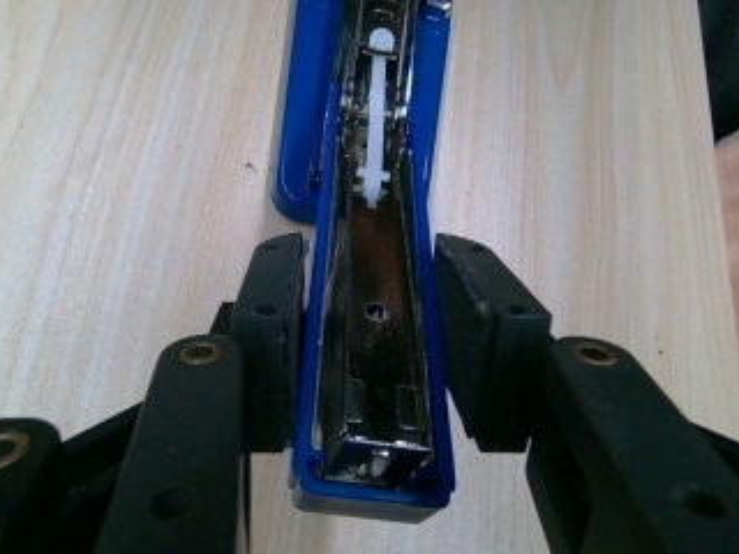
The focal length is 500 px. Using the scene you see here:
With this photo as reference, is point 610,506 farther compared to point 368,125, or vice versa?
point 368,125

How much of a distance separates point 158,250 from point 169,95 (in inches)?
2.20

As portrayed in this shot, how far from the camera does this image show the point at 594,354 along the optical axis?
0.238 ft

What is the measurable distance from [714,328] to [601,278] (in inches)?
1.69

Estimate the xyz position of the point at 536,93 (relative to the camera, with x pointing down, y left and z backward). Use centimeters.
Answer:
(-7.1, -6.4, -19.7)

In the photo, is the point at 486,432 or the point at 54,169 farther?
the point at 54,169

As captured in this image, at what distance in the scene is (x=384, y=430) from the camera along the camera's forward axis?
7.6 centimetres

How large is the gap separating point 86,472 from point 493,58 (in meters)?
0.194

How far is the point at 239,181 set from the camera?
6.30 inches

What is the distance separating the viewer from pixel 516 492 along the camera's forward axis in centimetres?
14.8

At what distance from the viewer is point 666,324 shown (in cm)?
17.6

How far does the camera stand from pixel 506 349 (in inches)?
2.98

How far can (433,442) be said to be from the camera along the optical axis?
0.259 feet

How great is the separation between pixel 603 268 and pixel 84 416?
0.169 m

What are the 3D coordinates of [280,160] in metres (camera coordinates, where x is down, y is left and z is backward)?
(-0.037, 0.028, -0.156)

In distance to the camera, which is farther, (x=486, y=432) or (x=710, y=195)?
(x=710, y=195)

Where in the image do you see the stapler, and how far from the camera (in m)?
(370, 347), 0.085 m

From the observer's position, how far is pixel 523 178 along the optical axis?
0.600ft
